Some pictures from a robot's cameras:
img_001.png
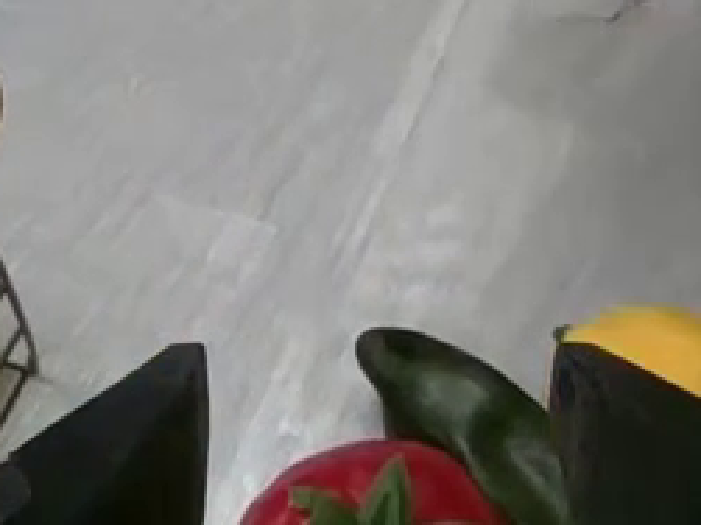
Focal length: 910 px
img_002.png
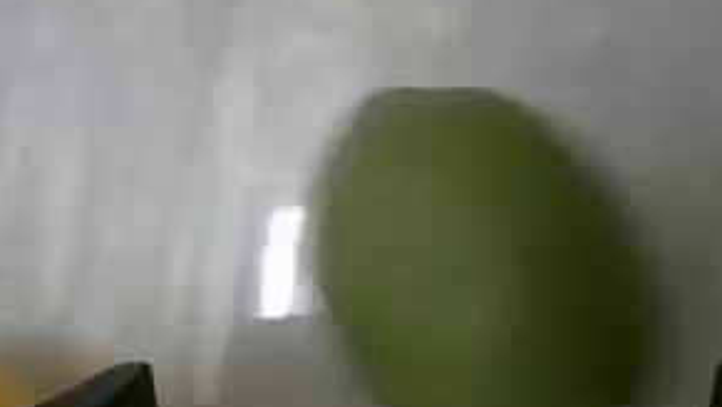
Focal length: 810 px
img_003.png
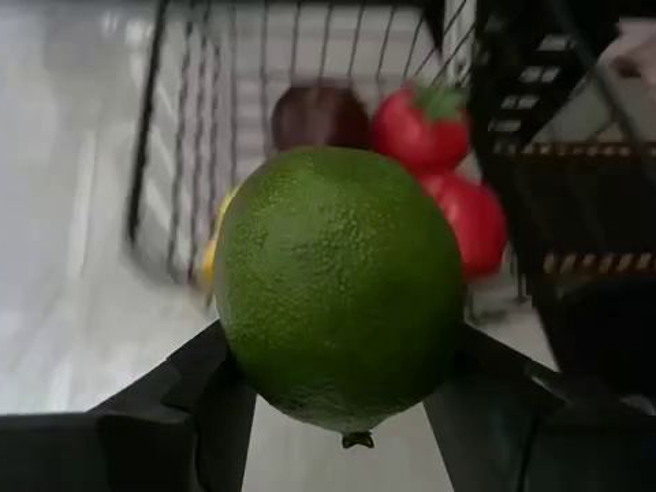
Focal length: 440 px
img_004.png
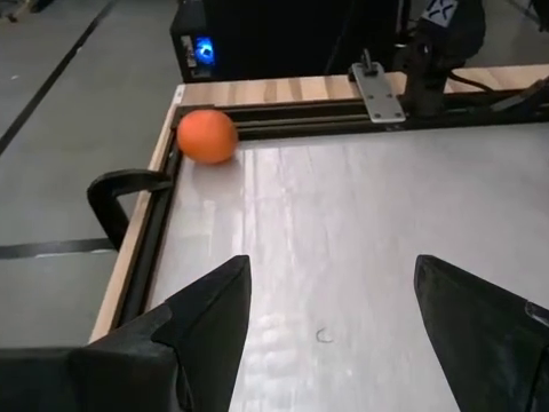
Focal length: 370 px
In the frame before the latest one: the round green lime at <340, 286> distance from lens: 6.8cm.
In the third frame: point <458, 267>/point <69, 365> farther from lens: Point <69, 365>.
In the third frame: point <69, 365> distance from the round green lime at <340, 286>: 23.0cm.
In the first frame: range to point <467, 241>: 29.9cm.
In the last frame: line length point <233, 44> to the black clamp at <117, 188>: 135.8cm.
